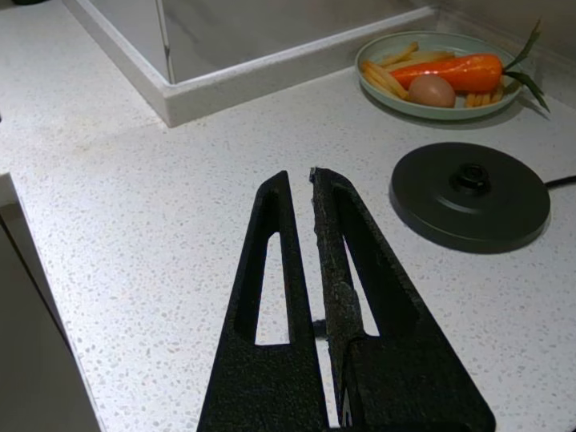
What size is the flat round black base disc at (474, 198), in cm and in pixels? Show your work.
Actual size ~ 13.6 cm
Opposite edges: (389, 185), (550, 211)
Size in pixels = sqrt((550 - 389)**2 + (211 - 185)**2) = 163 px
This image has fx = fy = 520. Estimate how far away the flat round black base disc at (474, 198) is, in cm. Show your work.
Distance = focal length * actual size / size in pixels = 520 * 13.6 / 163 = 43.4 cm
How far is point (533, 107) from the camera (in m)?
0.575
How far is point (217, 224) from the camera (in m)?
0.464
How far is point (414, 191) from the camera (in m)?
0.465
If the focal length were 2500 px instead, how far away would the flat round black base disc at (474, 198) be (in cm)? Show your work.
Distance = focal length * actual size / size in pixels = 2500 * 13.6 / 163 = 208.6 cm
